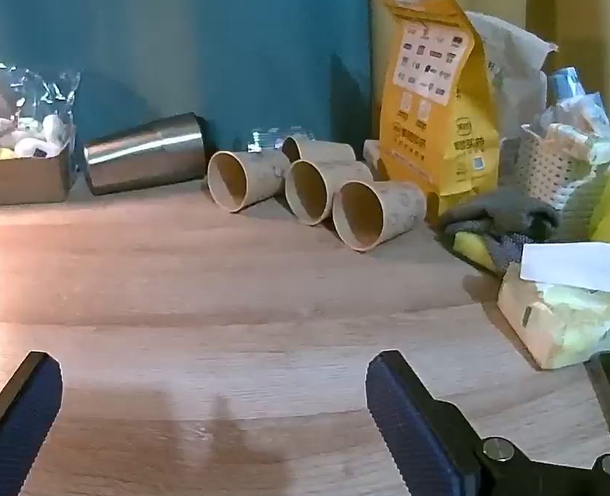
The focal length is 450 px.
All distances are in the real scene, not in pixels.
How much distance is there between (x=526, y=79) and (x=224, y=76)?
39.8 centimetres

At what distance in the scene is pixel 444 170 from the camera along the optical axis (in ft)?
1.55

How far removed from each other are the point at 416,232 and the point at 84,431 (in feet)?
1.26

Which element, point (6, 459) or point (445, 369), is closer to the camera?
point (6, 459)

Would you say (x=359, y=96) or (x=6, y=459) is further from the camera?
(x=359, y=96)

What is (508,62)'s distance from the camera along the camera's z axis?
477 millimetres

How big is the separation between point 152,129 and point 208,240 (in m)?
0.19

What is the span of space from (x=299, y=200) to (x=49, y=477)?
39.0 centimetres

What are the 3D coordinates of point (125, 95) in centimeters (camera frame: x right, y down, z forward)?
(-24.5, -21.5, 57.1)

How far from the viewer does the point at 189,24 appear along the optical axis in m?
0.54

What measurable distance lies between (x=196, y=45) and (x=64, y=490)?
1.789 feet

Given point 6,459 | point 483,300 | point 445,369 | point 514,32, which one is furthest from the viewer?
point 514,32

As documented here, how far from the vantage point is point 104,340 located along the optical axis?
319mm

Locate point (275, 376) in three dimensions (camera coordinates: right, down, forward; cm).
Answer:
(-1.9, 9.0, 31.0)

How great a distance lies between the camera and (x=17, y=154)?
0.48m

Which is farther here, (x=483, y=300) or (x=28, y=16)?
(x=28, y=16)

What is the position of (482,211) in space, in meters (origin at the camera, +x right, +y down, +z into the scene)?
(0.180, -0.035, 0.431)

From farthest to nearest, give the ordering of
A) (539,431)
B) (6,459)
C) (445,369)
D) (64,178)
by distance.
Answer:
(64,178)
(445,369)
(539,431)
(6,459)

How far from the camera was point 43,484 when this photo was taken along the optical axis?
20.6cm

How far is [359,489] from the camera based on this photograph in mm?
235

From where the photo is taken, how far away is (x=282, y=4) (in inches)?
21.73

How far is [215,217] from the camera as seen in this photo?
0.51 metres
